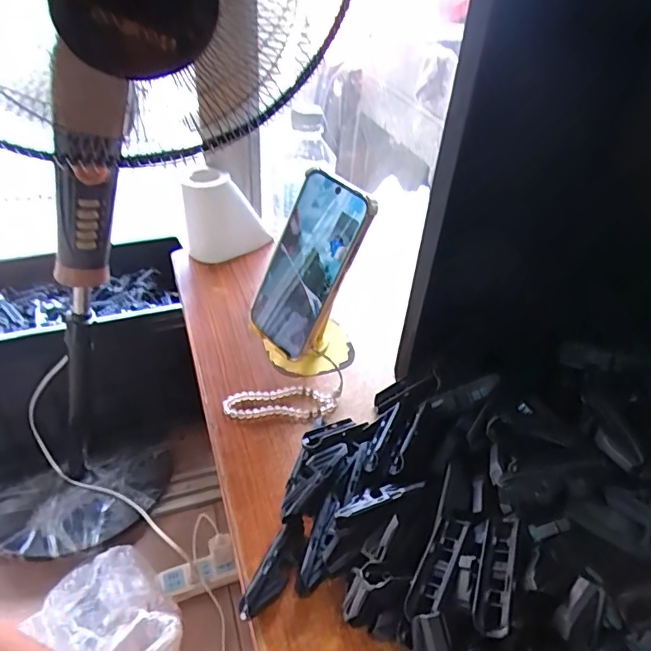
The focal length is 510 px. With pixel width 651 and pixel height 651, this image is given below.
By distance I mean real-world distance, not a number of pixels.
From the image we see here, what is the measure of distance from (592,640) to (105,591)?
2.620ft

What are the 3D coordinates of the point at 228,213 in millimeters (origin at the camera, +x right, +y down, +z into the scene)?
(-124, -144, 659)

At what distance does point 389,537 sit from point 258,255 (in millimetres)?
433

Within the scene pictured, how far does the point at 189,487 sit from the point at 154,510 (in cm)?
7.7

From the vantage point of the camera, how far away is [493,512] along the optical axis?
0.351m

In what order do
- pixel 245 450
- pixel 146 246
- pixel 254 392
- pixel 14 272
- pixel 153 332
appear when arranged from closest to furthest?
pixel 245 450 < pixel 254 392 < pixel 153 332 < pixel 14 272 < pixel 146 246

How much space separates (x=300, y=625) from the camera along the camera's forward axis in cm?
33.4

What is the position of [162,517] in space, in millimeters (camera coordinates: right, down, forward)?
(-322, 379, 1011)

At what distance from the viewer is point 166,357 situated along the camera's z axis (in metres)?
1.049

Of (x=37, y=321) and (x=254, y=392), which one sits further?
(x=37, y=321)

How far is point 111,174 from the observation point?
579 millimetres

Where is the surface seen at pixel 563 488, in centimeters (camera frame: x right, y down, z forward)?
(15.7, 10.8, 33.9)

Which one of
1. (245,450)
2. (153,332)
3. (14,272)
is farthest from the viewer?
(14,272)

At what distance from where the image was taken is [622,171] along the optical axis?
510 millimetres

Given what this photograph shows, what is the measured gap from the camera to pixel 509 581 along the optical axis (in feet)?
1.007

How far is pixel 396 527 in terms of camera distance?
1.160 feet

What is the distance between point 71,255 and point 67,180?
0.145 meters

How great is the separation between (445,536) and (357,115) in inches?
77.04

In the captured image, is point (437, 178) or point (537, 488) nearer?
point (537, 488)

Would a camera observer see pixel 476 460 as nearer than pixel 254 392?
Yes

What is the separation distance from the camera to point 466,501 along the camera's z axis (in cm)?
37.1

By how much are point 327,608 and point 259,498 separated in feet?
0.325

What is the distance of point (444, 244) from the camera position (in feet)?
1.380
